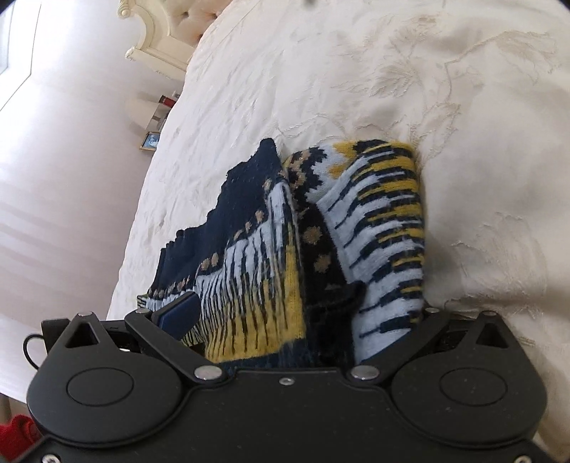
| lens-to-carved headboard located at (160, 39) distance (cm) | 109 |
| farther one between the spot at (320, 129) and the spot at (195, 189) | spot at (195, 189) |
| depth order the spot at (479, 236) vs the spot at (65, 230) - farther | spot at (65, 230) |
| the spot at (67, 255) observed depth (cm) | 120 |
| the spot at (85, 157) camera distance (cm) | 135 |
